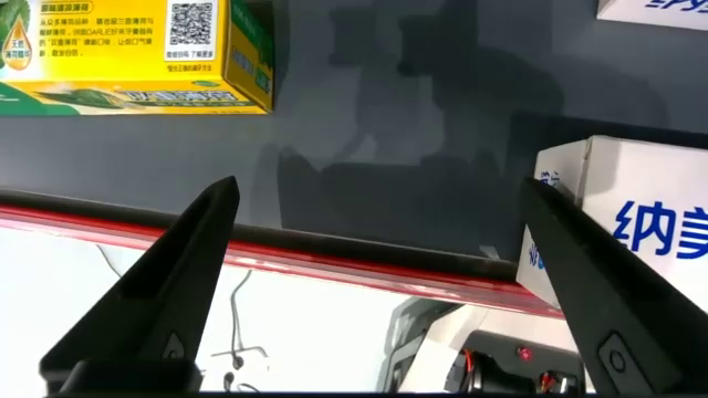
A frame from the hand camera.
Is the point at (326, 249) further back in the scene than the yellow box at (133, 55)? Format: JSON
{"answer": true}

I want the one farther from the camera, the point at (524, 243) or the point at (48, 303). Format: JSON
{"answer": "point at (48, 303)"}

Between the point at (160, 222) and the point at (540, 294), what's closest to the camera? Format: JSON
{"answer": "point at (540, 294)"}

Depth to the point at (289, 346), please. (in inches) Format: JSON
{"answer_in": 45.4}

Let me know the depth of the point at (245, 127). (in inches) Format: JSON
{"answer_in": 6.7}

Please give distance of the point at (245, 127) from the point at (48, 303). (in inches) Format: JSON
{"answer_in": 59.0}

distance the point at (540, 294) and the yellow box at (133, 55)
(in inches) Format: JSON
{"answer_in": 6.7}

